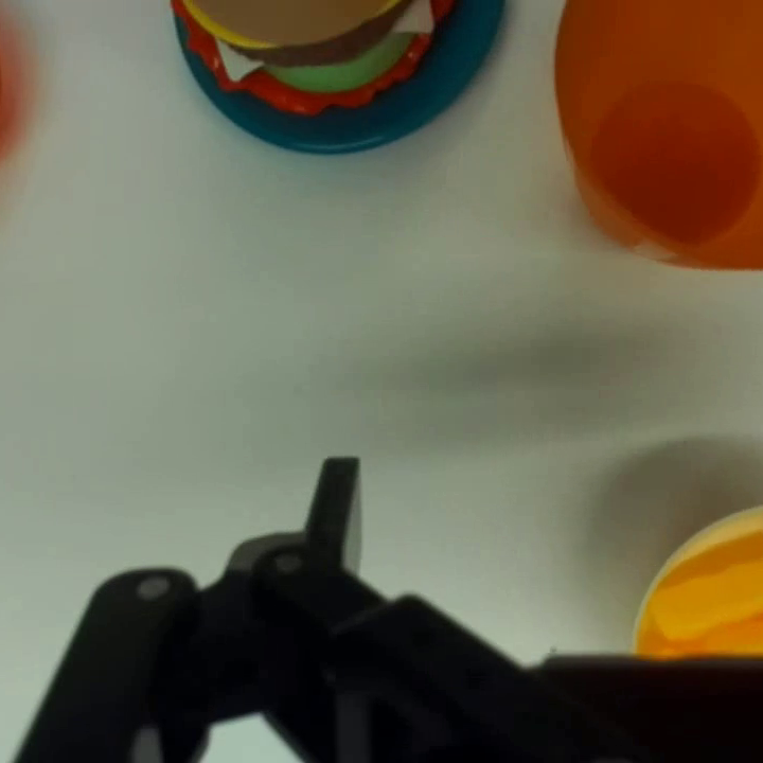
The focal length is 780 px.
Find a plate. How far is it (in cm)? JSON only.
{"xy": [349, 130], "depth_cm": 21.5}
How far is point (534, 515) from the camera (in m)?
0.229
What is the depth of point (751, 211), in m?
0.211
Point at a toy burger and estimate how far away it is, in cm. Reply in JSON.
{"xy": [306, 65], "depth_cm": 18.8}
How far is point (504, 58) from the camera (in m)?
0.225
